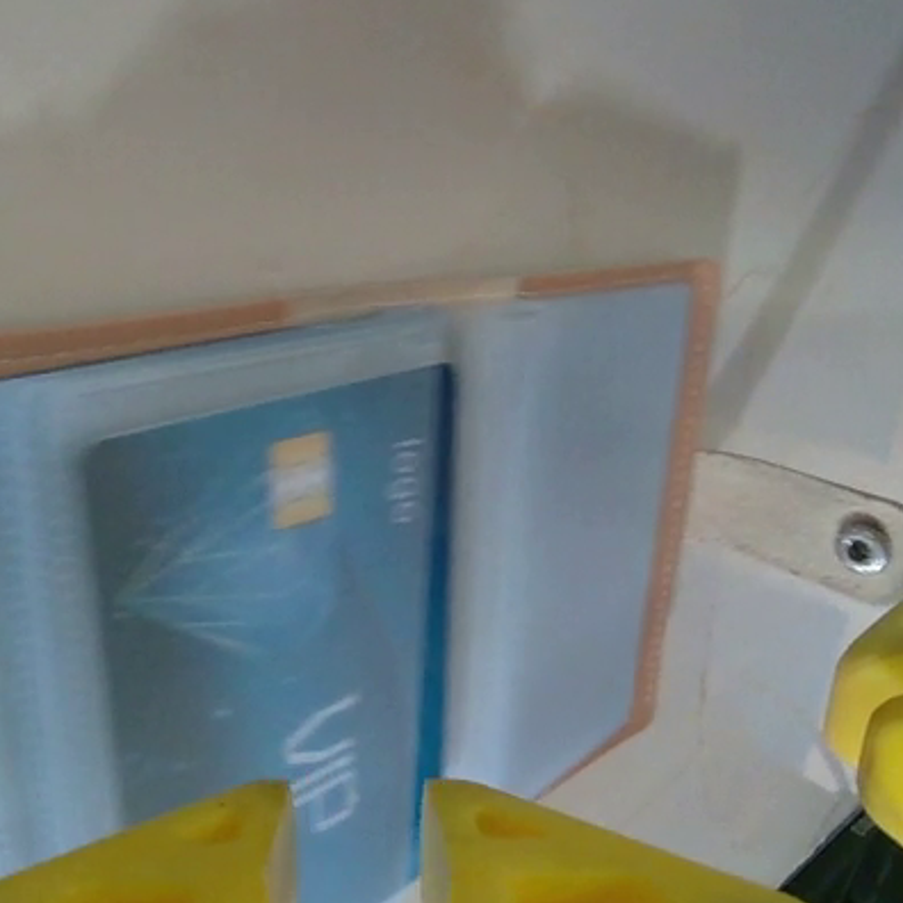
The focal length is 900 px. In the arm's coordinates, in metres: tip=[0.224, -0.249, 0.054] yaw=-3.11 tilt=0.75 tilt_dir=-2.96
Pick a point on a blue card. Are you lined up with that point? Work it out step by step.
Blue card: pixel (274, 630)
Going straight down, the gripper lands at: (226, 728)
Error right in the picture ≈ 0.007 m
Error up in the picture ≈ 0.011 m
Picture right, in the arm's axes = (cos(yaw), sin(yaw)) = (cos(-3.11), sin(-3.11)) = (-1.000, -0.032)
Picture up, in the arm's axes = (-sin(yaw), cos(yaw)) = (0.032, -1.000)
Move = error right × picture right + error up × picture up = 0.007 × (-1.000, -0.032) + 0.011 × (0.032, -1.000) = (-0.007, -0.011) m
Target = tip + move = (0.224, -0.249) + (-0.007, -0.011) = (0.217, -0.260) m
Length of the move = √((-0.007)² + (-0.011)²) = 0.013 m
Lined up (within 0.02 m)? 0.013 < 0.02, so yes
